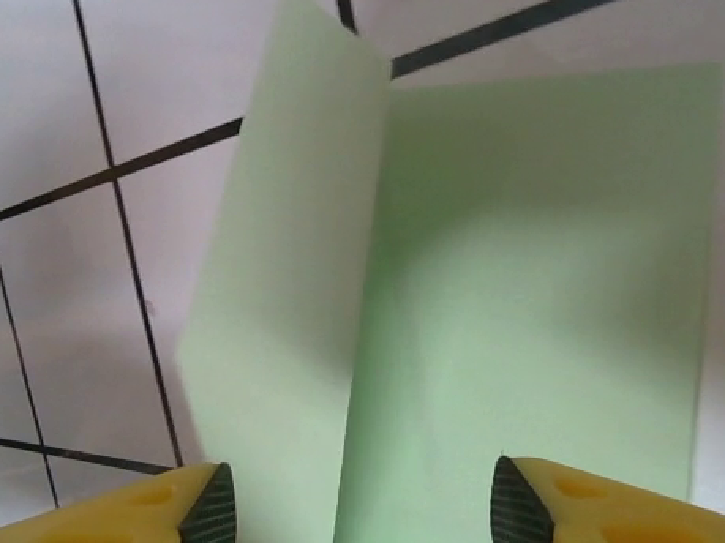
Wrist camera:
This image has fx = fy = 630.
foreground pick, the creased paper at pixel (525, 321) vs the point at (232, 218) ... creased paper at pixel (525, 321)
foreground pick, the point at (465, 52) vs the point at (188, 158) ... point at (465, 52)
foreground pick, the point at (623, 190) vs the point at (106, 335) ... point at (623, 190)
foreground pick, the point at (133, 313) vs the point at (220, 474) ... point at (220, 474)
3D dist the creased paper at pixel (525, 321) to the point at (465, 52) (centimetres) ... 5.3
